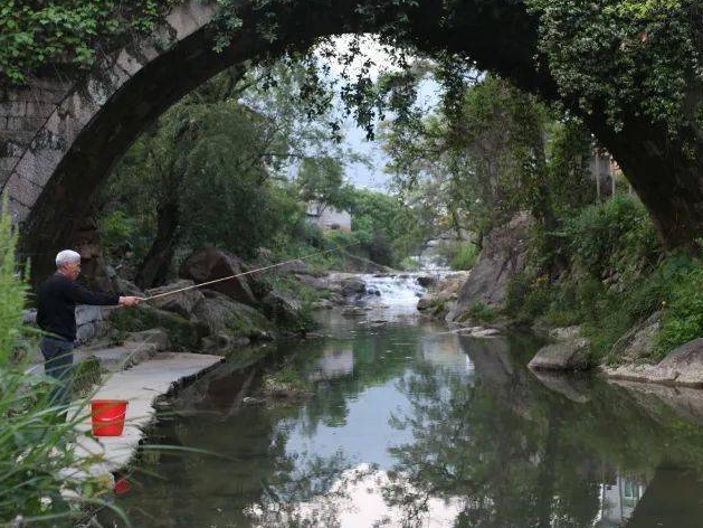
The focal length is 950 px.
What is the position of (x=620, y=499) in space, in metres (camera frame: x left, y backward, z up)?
(-1.38, -4.84, -1.21)

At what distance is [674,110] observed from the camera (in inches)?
381

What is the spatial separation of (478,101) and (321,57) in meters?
5.01

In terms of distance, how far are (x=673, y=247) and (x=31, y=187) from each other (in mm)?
7614

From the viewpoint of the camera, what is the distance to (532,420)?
292 inches

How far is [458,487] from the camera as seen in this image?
5.27 metres

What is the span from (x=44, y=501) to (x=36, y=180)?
6944mm

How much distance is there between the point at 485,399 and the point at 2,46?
5.65 metres

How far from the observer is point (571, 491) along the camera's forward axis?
507cm

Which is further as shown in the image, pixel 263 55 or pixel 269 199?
pixel 269 199

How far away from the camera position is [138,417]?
21.3 feet

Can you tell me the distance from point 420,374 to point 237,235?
7.40 m

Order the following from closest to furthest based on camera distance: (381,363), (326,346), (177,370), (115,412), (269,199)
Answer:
(115,412) → (177,370) → (381,363) → (326,346) → (269,199)

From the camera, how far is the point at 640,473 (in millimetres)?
5376

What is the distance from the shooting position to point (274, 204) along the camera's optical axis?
17.6 m

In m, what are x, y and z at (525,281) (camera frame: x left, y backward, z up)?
(-3.24, -17.51, -0.32)

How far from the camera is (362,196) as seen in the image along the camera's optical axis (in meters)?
49.2

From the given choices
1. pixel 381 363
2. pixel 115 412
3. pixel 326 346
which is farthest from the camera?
pixel 326 346

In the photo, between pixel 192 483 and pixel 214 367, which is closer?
pixel 192 483

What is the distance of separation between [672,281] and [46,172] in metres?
6.79

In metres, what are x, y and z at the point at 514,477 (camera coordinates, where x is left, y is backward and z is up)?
(-0.94, -5.49, -1.23)

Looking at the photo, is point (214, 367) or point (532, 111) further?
point (532, 111)

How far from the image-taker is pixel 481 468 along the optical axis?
18.9 feet
